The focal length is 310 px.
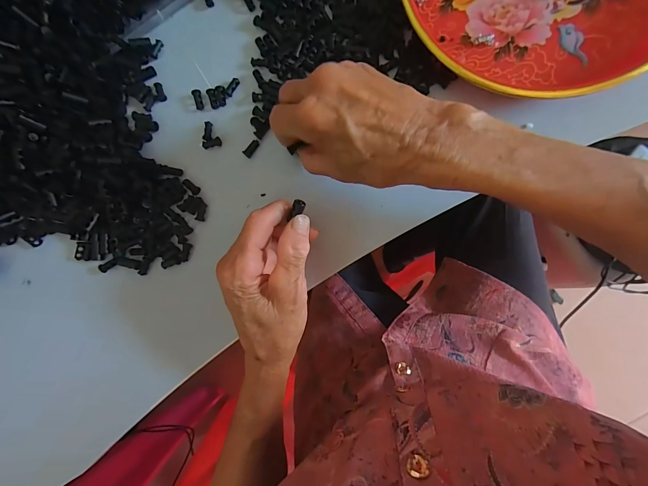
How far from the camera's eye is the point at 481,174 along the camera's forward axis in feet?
0.576

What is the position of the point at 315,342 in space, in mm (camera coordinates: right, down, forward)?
(-11, 141, 435)

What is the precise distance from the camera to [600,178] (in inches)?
6.47

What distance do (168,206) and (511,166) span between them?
0.861 ft

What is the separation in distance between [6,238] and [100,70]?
6.89 inches

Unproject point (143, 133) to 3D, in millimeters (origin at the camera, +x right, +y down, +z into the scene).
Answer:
(-162, -99, 277)

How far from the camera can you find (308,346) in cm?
43.8

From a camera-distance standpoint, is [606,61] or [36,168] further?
[36,168]

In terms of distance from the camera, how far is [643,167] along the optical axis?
16.1 cm

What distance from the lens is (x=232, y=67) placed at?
0.896 feet

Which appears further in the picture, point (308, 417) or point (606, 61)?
point (308, 417)

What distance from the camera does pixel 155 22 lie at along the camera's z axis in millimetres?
280

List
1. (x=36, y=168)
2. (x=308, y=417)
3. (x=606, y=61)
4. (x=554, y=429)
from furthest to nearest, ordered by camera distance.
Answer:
1. (x=308, y=417)
2. (x=36, y=168)
3. (x=606, y=61)
4. (x=554, y=429)

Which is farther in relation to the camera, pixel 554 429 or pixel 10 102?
pixel 10 102

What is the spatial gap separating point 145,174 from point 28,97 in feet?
0.353

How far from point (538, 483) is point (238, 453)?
218 mm

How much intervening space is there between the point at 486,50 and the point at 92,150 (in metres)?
0.339

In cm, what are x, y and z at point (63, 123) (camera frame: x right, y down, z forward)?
(-22.4, -10.3, 26.4)

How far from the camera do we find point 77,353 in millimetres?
403

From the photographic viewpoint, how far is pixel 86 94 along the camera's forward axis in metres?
0.268

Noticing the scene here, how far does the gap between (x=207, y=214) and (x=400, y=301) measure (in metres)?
0.346

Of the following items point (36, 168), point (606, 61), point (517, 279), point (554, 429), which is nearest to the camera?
point (554, 429)

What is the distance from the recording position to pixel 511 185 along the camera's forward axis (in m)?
0.173
